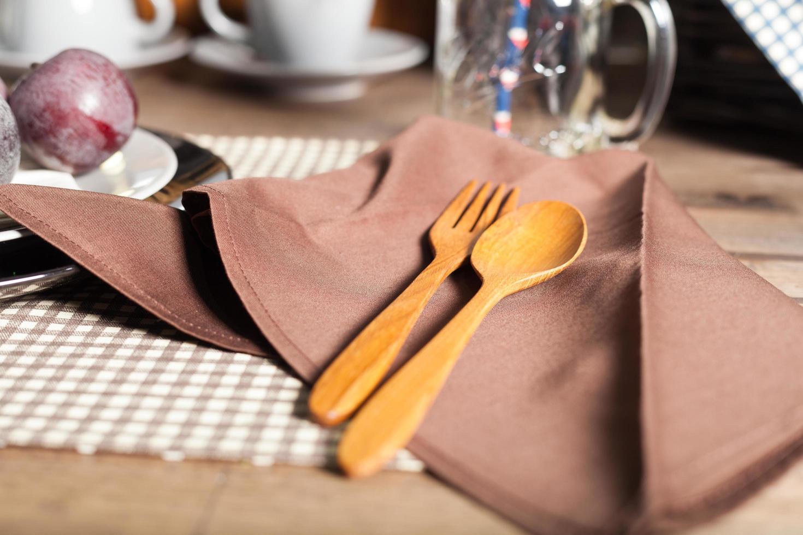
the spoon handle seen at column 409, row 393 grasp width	15 mm
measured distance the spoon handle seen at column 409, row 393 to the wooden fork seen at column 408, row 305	52 mm
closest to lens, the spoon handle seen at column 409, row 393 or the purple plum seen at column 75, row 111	The spoon handle
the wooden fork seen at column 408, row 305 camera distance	401 mm
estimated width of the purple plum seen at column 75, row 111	50 mm
